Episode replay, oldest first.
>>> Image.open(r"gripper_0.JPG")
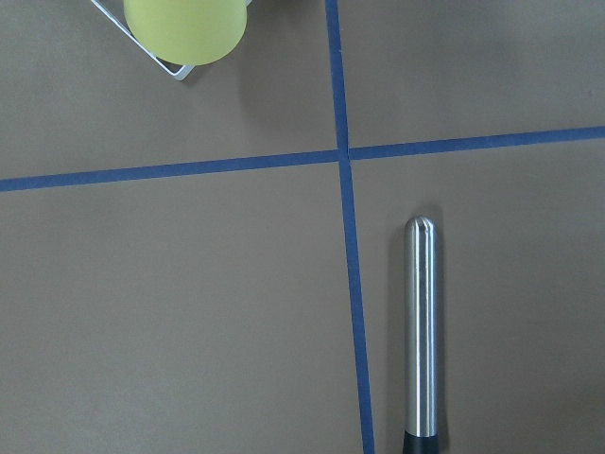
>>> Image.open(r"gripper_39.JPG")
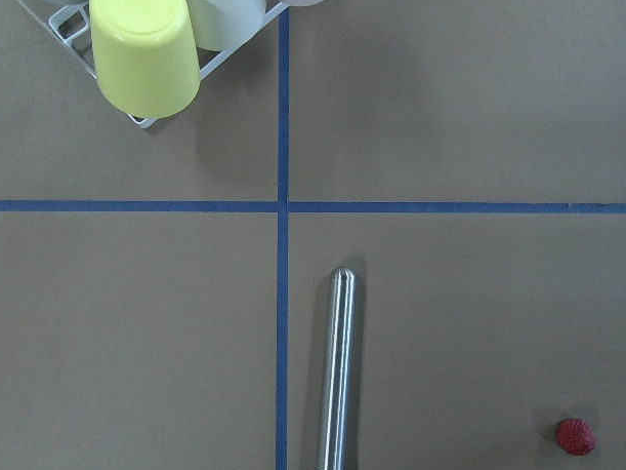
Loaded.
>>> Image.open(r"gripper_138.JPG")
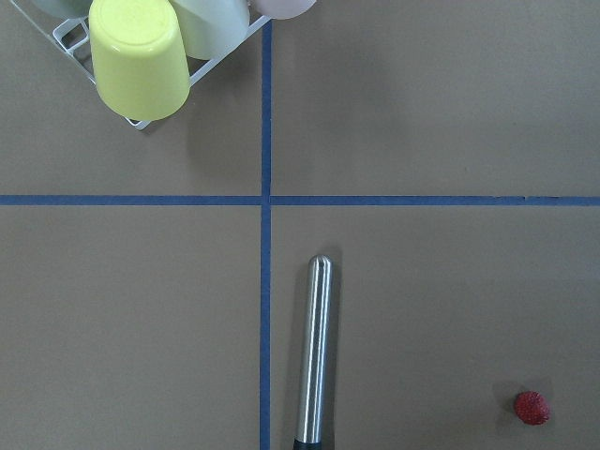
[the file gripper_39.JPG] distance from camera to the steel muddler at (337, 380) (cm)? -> 40.8 cm.
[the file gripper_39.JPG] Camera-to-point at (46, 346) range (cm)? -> 42.2 cm.
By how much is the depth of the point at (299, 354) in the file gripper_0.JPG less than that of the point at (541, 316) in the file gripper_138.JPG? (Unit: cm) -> 7.1 cm.
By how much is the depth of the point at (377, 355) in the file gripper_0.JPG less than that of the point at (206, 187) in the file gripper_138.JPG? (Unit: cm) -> 7.3 cm.
